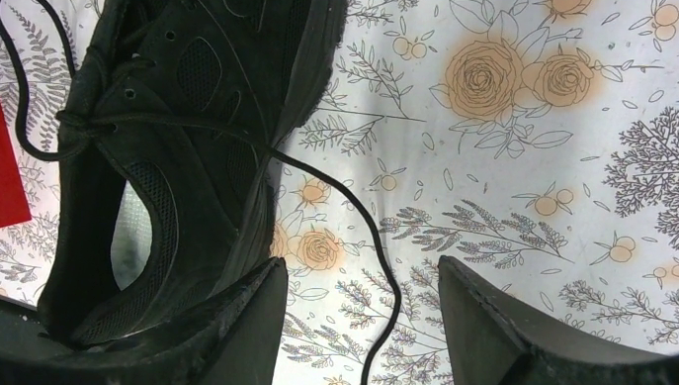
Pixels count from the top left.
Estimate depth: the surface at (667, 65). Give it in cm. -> 20.2 cm
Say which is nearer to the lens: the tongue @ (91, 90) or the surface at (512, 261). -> the tongue @ (91, 90)
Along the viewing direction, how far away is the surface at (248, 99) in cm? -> 20.8 cm
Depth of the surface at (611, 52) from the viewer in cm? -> 20.9 cm
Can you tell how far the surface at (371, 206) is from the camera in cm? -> 26.2 cm
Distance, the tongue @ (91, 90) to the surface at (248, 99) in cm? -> 6.4 cm
